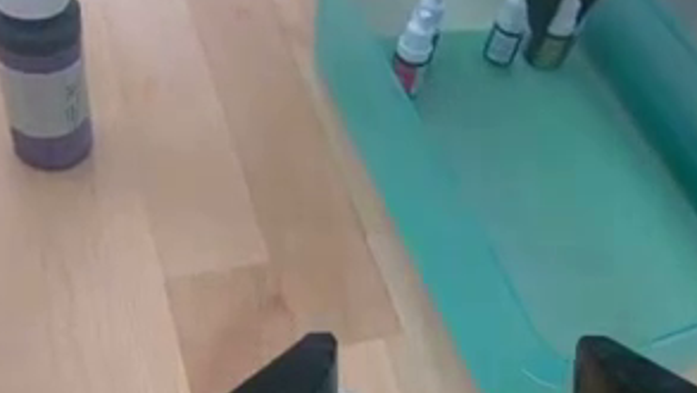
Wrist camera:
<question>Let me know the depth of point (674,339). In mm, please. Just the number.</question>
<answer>286</answer>
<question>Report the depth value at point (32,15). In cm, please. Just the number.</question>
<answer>29.4</answer>
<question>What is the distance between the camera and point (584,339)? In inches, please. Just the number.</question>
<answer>4.2</answer>
